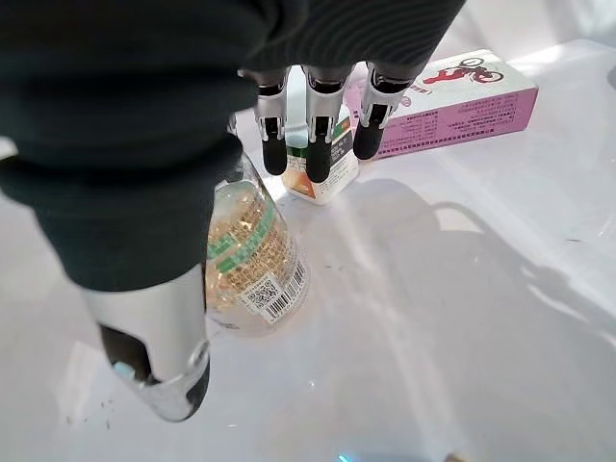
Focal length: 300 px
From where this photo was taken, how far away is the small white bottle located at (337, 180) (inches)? Roughly 6.7 inches.
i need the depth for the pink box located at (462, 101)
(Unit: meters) About 0.158 meters.
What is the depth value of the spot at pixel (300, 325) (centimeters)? Roughly 13.0 centimeters.
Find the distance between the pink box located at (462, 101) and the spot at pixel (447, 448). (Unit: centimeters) About 15.8 centimeters apart.
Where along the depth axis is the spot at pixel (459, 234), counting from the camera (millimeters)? Close to 138 millimeters.
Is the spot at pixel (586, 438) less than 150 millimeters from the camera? Yes
